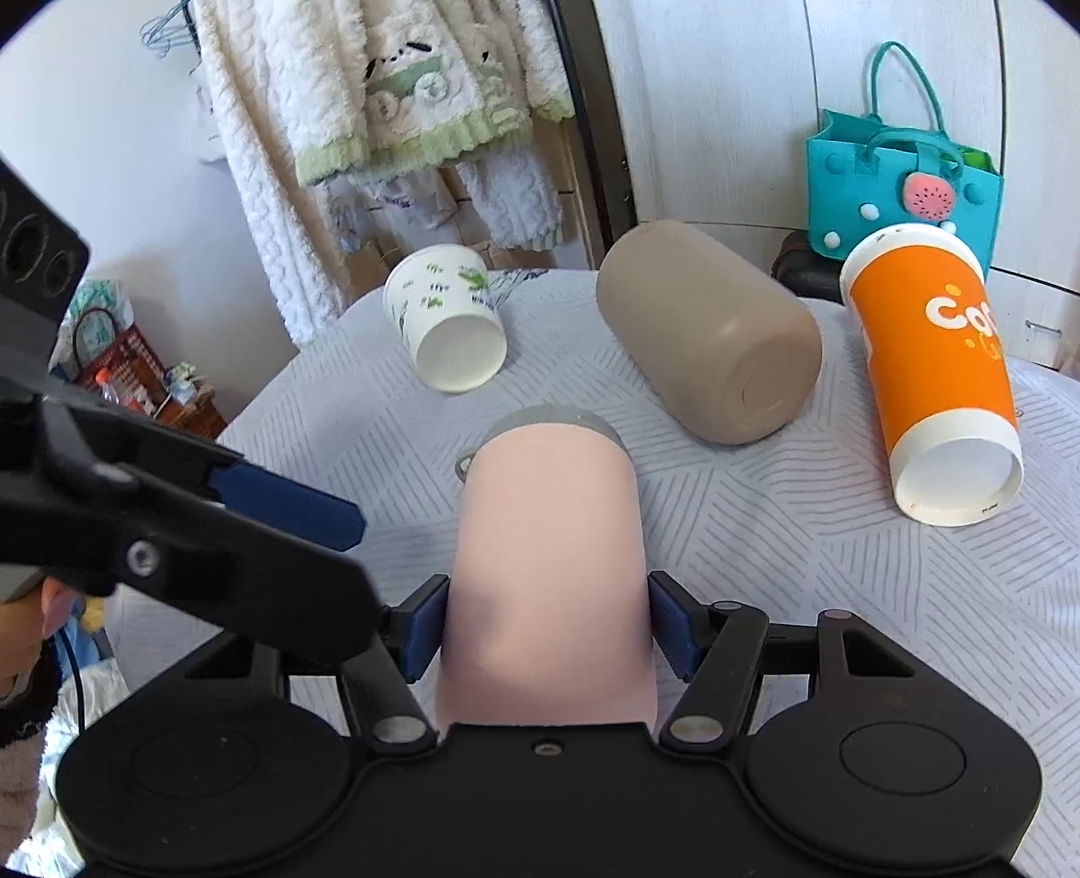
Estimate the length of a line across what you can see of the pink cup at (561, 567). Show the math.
True size ≈ 4.9 cm
Endpoints: (453, 569), (644, 566)
Apparent size = √((644 - 453)² + (569 - 566)²) = 191 px
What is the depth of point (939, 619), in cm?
14.1
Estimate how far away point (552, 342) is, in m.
0.304
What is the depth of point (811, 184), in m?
0.539
